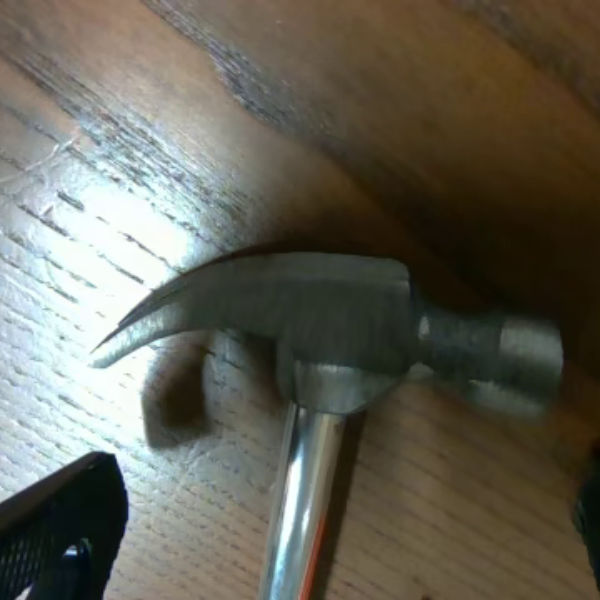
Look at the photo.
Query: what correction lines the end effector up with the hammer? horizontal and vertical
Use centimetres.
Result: Right: 0.1 centimetres; up: 3.7 centimetres
